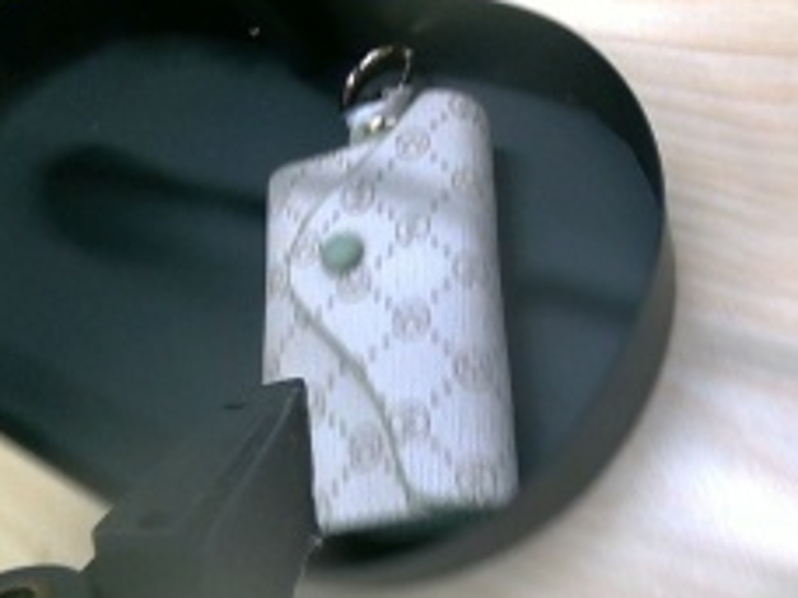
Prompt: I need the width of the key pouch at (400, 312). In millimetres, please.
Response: My estimate is 58 millimetres.

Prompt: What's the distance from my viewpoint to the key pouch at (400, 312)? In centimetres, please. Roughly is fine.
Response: Maybe 17 centimetres.

